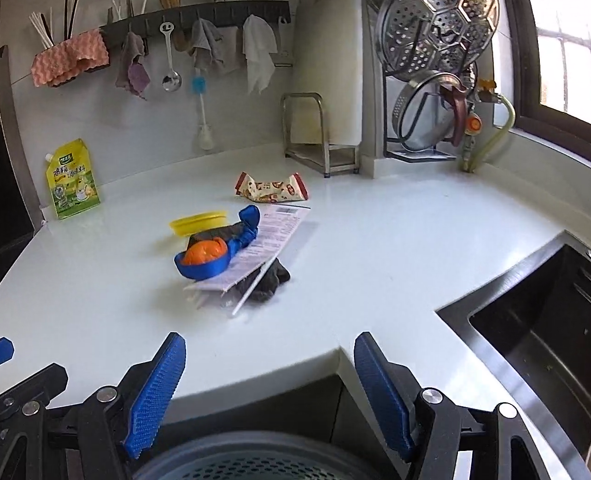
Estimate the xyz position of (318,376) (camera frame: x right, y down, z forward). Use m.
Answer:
(0.021, 0.111, 0.213)

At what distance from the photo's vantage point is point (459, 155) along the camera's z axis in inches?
23.50

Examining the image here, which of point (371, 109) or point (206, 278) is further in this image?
point (371, 109)

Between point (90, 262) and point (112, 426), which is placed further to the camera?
point (90, 262)

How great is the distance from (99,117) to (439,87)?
28.23 inches

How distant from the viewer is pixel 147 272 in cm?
30.2

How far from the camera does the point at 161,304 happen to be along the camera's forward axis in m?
0.252

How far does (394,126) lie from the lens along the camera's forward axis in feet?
1.622

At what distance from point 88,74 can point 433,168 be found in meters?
0.833

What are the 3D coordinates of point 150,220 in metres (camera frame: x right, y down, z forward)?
(-0.246, -0.039, 0.439)

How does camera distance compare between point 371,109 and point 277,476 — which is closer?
point 277,476

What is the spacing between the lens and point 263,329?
22.3 centimetres

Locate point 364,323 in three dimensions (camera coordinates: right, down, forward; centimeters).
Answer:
(5.8, 6.8, 22.3)

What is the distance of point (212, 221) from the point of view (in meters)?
0.324

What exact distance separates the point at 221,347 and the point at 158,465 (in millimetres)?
129

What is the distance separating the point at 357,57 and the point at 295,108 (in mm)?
241

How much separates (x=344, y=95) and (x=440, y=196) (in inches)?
9.64

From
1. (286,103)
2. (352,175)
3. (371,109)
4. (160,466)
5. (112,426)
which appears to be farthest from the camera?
(286,103)

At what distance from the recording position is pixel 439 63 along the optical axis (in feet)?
1.450

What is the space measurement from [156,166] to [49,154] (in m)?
0.294

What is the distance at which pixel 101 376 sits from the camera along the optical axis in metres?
0.173

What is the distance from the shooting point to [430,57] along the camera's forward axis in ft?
1.394

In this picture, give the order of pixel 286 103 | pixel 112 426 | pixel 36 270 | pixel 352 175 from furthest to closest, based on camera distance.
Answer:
pixel 286 103, pixel 352 175, pixel 36 270, pixel 112 426
